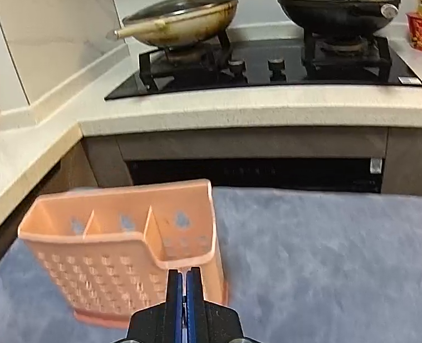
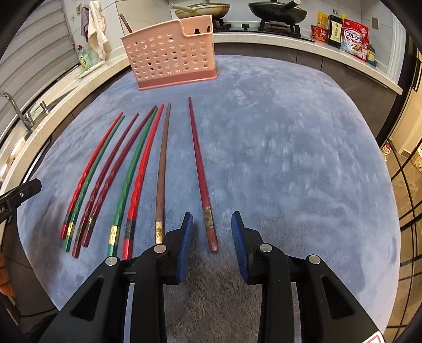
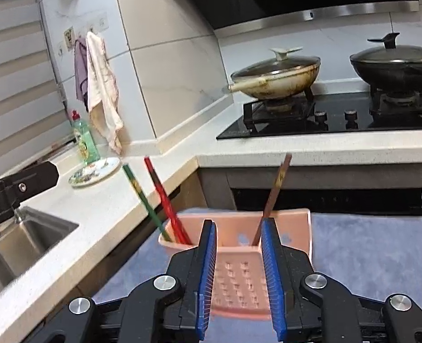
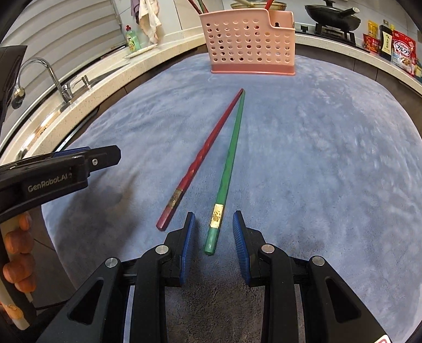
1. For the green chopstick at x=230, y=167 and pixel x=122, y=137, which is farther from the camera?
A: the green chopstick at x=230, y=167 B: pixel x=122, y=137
B
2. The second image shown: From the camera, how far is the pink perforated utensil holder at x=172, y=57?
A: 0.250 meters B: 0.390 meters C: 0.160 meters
A
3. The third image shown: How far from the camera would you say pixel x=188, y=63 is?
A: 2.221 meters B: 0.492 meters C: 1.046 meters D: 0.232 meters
C
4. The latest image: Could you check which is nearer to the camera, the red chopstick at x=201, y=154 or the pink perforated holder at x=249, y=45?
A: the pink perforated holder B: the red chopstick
B
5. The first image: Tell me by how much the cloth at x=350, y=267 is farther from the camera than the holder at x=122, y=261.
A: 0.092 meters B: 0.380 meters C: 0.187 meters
A
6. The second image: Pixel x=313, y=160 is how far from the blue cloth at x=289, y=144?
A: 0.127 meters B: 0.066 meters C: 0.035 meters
C
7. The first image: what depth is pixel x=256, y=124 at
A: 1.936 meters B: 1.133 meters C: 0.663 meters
C
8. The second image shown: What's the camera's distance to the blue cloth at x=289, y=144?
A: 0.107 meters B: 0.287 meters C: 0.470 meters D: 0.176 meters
D
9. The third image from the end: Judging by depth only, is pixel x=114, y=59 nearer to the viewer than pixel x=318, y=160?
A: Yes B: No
B
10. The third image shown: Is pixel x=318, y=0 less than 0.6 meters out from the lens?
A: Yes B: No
B
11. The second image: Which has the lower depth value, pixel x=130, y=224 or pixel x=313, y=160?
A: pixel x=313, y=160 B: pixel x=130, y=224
B
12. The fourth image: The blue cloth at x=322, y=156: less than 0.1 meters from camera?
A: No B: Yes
A
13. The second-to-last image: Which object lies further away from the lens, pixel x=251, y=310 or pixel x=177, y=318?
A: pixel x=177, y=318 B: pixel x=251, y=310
B
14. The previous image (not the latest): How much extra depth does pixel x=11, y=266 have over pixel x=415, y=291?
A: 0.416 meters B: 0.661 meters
A
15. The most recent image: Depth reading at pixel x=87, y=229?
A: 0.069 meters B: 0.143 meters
B
